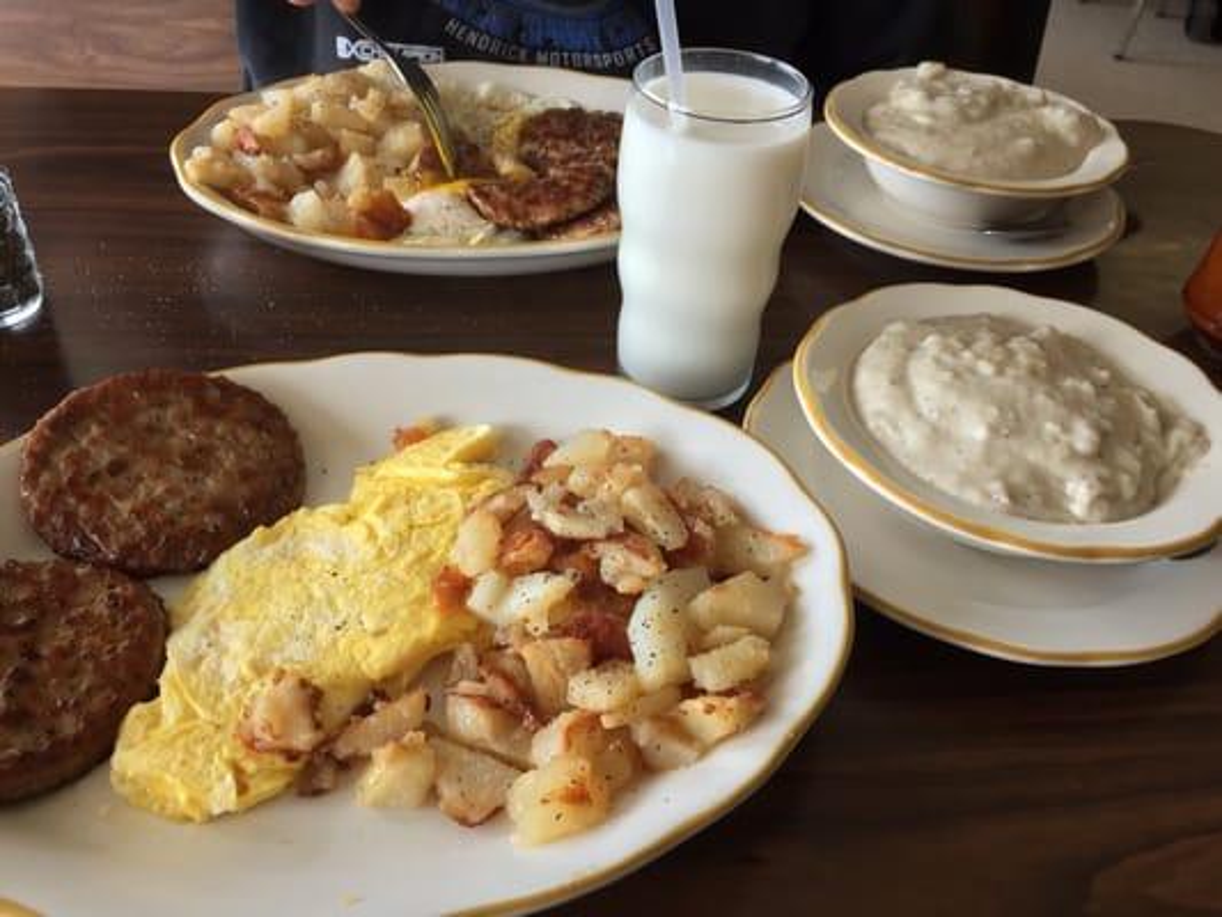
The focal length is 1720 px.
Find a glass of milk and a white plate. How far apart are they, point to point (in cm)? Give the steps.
Glass of milk: pixel (707, 218), depth ≈ 75.3 cm
White plate: pixel (423, 255), depth ≈ 83.1 cm
Difference across the image ≈ 13.3 cm
Depth difference = 83.1 − 75.3 = 7.8 cm
Distance = √(difference across the image² + depth difference²) = √(13.3² + 7.8²) = 15.4 cm
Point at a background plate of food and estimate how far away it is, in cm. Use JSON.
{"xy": [400, 182], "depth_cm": 90.4}
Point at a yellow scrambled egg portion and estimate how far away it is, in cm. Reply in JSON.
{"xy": [303, 624], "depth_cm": 66.7}
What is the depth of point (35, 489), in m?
0.684
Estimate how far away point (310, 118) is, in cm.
92.5
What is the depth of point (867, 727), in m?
0.652
